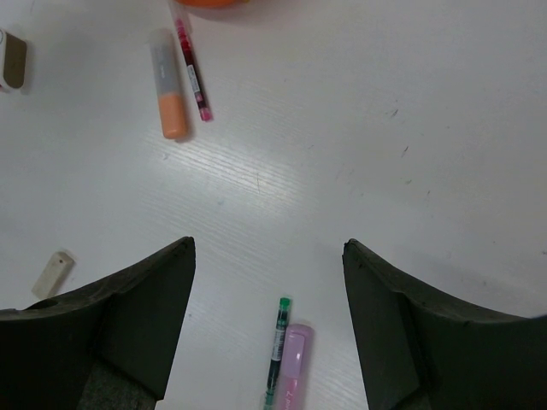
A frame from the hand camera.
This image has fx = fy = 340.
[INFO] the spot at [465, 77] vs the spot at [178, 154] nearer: the spot at [465, 77]
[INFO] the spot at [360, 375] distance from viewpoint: 30.9 centimetres
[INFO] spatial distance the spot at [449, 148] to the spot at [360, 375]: 22.4 centimetres
